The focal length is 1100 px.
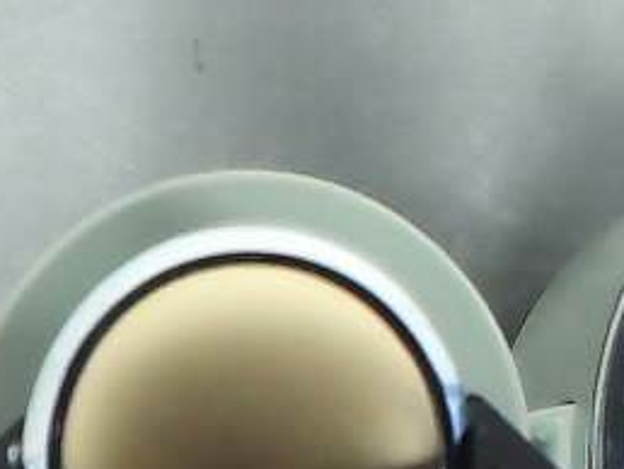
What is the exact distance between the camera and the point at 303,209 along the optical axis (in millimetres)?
131

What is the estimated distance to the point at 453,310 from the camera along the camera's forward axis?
0.452 ft

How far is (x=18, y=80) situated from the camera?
1.520 ft

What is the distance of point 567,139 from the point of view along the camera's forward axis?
18.36 inches

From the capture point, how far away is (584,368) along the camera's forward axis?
308 millimetres

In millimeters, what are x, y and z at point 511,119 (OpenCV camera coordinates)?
(85, -49, 467)

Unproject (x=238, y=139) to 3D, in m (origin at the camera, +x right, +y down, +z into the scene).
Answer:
(-0.031, -0.040, 0.460)

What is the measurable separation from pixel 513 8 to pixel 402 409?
39.6 cm

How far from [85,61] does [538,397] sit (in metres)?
0.247

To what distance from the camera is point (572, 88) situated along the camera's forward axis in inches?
18.68

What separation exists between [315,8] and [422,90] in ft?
0.198

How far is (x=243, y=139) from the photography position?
46.0 cm

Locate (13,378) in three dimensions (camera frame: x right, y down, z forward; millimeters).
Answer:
(-35, 17, 129)

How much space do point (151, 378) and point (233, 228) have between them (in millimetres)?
18

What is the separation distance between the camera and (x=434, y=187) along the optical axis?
1.499 ft

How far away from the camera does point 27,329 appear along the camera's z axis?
13.1cm

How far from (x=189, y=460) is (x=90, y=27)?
1.273 ft
